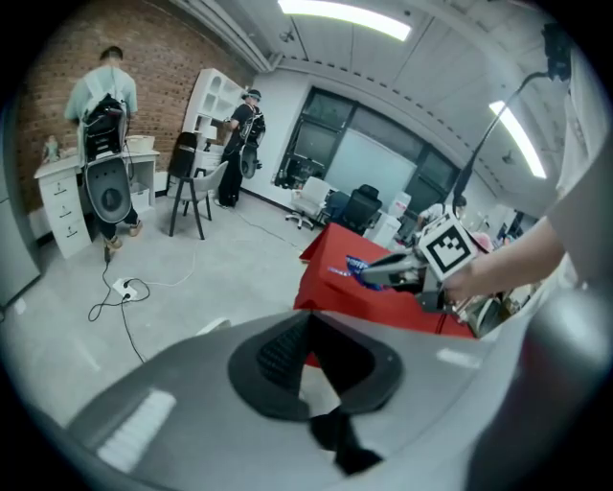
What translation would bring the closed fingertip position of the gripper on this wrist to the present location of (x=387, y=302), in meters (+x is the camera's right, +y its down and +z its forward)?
(0.228, 0.134, 0.277)

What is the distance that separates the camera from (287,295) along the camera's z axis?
1247 mm

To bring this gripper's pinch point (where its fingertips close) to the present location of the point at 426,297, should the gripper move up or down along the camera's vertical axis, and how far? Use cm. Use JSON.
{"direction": "down", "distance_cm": 4.9}

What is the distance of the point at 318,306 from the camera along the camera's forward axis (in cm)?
29.0

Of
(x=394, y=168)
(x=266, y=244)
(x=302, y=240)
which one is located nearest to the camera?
(x=266, y=244)

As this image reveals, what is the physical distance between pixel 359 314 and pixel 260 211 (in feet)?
8.067

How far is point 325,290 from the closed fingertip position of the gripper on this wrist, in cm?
23.9

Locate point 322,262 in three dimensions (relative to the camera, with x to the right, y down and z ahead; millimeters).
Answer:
(40, 66, 435)

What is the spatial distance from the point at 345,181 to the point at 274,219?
1.655m

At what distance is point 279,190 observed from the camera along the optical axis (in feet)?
9.377

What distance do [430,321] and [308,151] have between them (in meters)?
3.272

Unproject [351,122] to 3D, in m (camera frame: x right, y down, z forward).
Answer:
(0.863, -2.387, 2.388)

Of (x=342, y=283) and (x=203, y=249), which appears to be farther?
(x=203, y=249)

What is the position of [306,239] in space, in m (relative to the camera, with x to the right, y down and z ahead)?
(-0.050, -0.020, 2.293)

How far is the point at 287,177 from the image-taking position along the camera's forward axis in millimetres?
3049

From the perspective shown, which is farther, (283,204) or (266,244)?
(283,204)

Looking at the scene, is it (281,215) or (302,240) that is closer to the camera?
(302,240)

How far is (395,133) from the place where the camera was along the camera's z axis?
2.310m

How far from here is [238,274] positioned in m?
1.204

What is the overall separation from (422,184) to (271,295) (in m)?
3.535

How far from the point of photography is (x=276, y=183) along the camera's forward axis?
9.552 ft

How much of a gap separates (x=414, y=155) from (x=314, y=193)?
2303 millimetres

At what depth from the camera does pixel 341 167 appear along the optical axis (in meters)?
2.769

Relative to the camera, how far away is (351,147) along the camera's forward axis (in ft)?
8.471

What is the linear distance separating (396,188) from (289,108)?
8.693ft

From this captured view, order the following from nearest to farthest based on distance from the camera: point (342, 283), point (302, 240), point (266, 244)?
point (342, 283), point (266, 244), point (302, 240)

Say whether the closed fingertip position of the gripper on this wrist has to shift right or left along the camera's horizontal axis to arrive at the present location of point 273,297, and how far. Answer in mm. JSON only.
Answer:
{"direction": "left", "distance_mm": 311}
